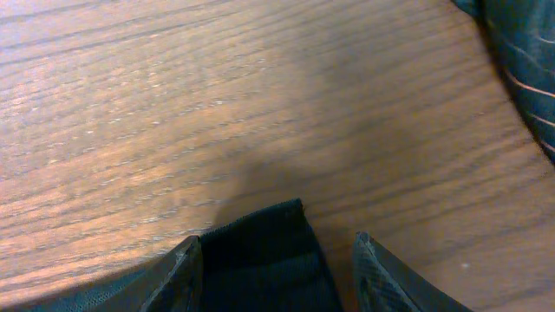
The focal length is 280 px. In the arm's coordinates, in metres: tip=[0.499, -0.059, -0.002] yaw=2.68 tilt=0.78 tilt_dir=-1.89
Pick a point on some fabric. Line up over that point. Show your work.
Fabric: pixel (517, 20)
Where the gripper would land: (276, 257)
Error right in the image ≈ 0.092 m
Error up in the image ≈ 0.084 m
Image right, in the arm's axes = (cos(yaw), sin(yaw)) = (cos(2.68), sin(2.68)) = (-0.895, 0.445)
Image up, in the arm's axes = (-sin(yaw), cos(yaw)) = (-0.445, -0.895)
Move = error right * image right + error up * image up = 0.092 * (-0.895, 0.445) + 0.084 * (-0.445, -0.895) = (-0.120, -0.034) m
Target = tip + move = (0.499, -0.059) + (-0.120, -0.034) = (0.379, -0.093) m
Length of the move = sqrt((-0.120)^2 + (-0.034)^2) = 0.125 m
Already lined up (within 0.02 m)? 0.125 >= 0.02, so no
